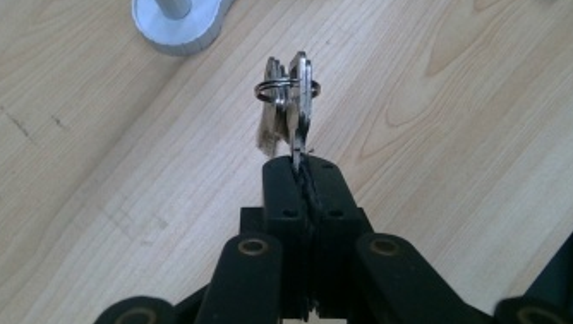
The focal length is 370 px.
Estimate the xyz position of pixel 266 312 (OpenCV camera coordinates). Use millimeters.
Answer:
(-3, 23, 56)

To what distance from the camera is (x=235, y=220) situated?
0.235 metres

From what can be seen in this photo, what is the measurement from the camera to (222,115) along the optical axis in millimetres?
243

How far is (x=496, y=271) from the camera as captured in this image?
0.772 feet

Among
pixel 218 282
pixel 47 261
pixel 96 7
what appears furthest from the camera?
pixel 96 7

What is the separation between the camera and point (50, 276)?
22.8 centimetres

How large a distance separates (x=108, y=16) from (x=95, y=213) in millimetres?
136

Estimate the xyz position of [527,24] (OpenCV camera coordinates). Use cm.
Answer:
(15.7, -9.0, 25.6)

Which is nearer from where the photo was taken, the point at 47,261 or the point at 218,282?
the point at 218,282

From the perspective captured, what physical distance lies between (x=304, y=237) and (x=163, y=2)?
195 millimetres

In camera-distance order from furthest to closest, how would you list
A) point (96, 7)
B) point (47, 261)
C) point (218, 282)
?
point (96, 7) → point (47, 261) → point (218, 282)

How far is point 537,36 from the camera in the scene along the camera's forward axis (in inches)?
10.03

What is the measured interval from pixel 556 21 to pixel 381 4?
0.114m

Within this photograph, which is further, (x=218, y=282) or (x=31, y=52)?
(x=31, y=52)

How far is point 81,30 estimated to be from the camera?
0.813 ft

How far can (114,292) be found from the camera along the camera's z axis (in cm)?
22.8

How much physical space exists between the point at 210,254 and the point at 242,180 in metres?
0.051

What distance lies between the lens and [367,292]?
0.218 feet

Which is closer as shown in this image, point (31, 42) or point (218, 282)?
point (218, 282)

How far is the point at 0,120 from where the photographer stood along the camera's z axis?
239 millimetres

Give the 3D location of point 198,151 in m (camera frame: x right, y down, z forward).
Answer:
(-0.058, -0.007, 0.240)

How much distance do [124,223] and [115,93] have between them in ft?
0.287

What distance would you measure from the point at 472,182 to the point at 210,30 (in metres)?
0.193
